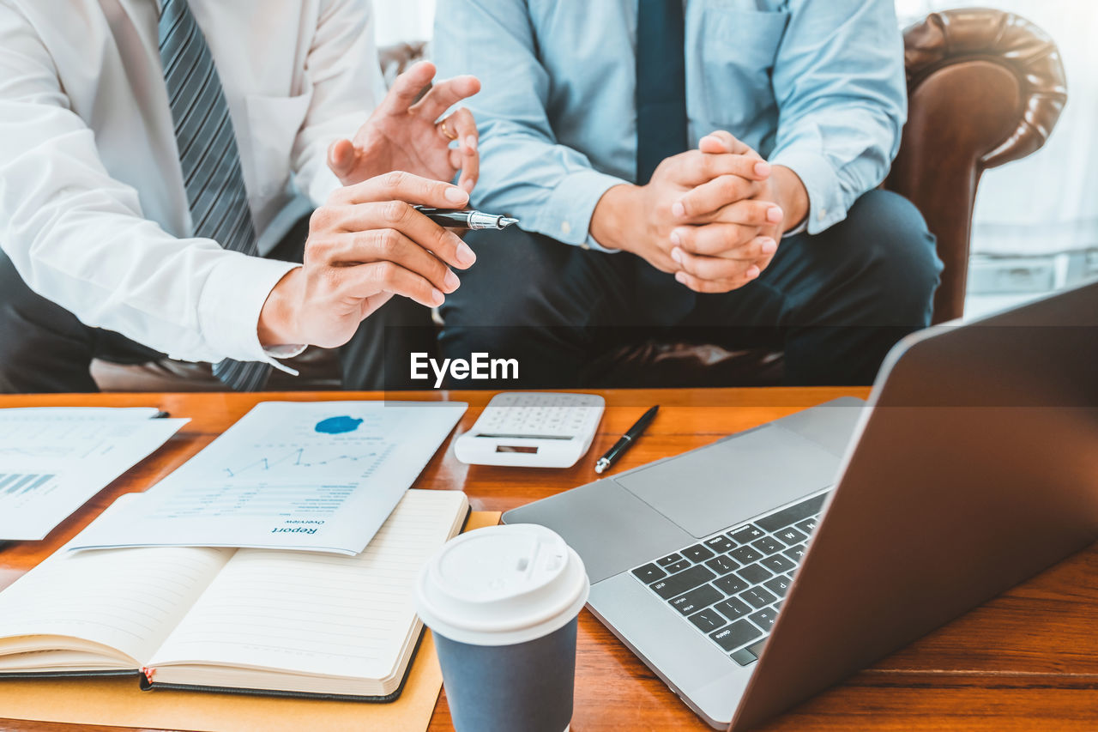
**From where this photo was taken, how far away is the lined notebook page @ (320,600)?**
0.509 meters

**Determine whether the paper coffee cup or the white calculator is closer to the camera.**
the paper coffee cup

**In the real world, how long is the lined notebook page @ (320,600)?**
0.220 meters

**Please, the length of the white plastic cup lid?**
0.079 meters

**i need the depth for the laptop keyboard**
0.513 meters

**Find the depth of the white plastic cup lid.**
0.365 meters

